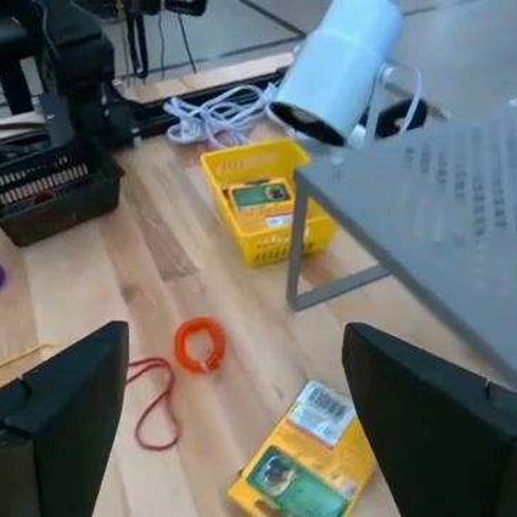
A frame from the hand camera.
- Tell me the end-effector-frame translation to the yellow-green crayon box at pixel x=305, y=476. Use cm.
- Right: 6.6 cm / down: 19.6 cm / forward: 15.3 cm.
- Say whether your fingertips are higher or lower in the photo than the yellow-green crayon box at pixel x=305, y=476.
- Higher.
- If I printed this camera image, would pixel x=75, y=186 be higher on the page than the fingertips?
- Yes.
